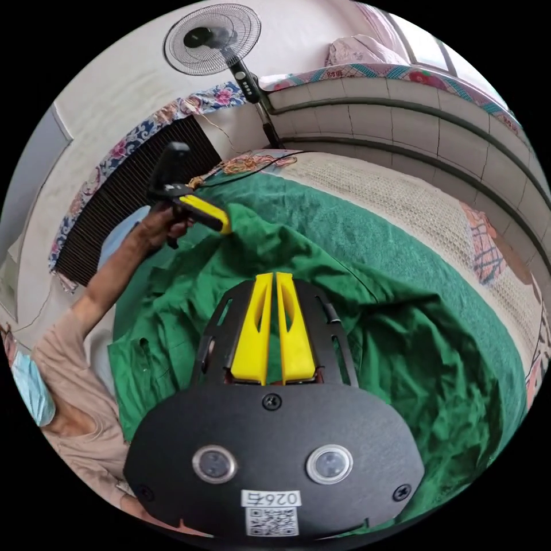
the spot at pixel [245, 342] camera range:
72 millimetres.
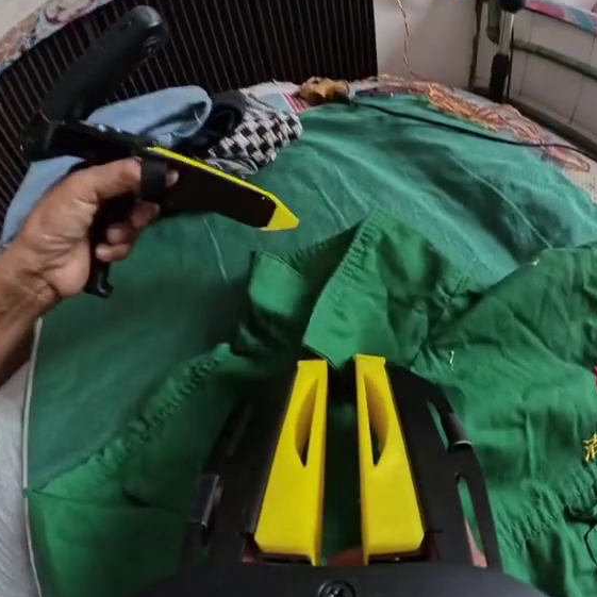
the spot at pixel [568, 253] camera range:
212 millimetres.
